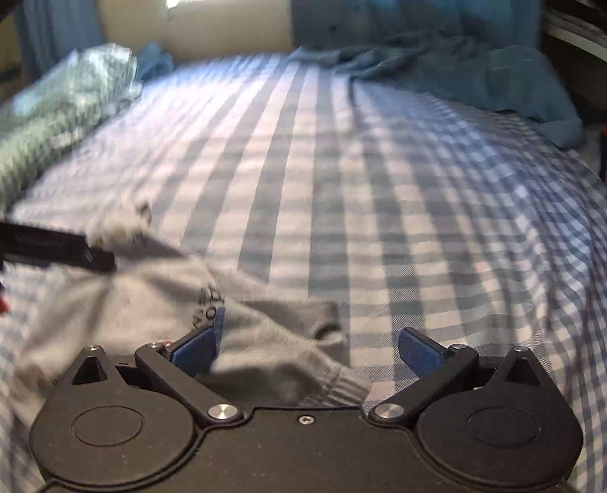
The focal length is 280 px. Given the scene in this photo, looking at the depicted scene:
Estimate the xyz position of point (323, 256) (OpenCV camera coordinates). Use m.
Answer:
(0.014, -0.004, 0.232)

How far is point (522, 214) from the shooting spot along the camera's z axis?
0.854 ft

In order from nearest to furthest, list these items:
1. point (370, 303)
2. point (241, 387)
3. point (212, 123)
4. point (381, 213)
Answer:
point (241, 387), point (370, 303), point (381, 213), point (212, 123)

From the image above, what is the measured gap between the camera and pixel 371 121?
40.5cm

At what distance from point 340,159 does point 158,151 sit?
0.864 feet

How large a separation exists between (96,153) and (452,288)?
571mm

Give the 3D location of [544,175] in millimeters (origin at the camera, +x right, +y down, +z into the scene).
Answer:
(420, -154, 352)

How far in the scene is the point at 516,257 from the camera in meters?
0.232

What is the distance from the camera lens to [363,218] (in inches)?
10.31

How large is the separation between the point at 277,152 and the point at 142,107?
0.445 metres

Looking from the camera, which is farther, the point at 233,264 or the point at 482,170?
the point at 482,170

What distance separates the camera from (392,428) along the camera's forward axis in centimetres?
5.2

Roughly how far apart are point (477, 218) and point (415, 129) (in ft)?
0.696

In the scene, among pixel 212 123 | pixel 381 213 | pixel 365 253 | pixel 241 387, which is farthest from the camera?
pixel 212 123

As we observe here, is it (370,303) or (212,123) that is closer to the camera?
(370,303)

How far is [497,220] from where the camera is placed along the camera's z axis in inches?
10.43

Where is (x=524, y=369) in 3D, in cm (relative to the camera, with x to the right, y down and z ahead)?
(7.0, 3.5, 6.7)

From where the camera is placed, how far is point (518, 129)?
1.566 ft

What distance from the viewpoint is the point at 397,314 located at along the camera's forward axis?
0.199 meters

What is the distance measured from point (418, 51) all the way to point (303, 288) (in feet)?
2.749

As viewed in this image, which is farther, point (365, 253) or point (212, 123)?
point (212, 123)

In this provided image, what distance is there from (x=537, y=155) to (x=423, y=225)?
410mm

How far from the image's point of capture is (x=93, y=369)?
6.9 cm
